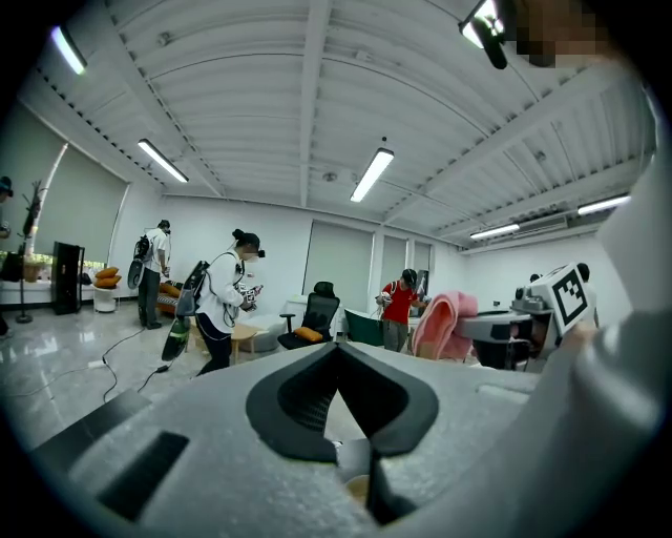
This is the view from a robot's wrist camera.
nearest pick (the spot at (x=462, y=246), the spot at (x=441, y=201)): The spot at (x=441, y=201).
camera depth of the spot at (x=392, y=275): 12.6 feet.
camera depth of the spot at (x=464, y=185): 6.4 feet.
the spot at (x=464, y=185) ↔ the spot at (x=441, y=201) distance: 2.0 feet.
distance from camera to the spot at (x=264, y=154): 6.4 feet.
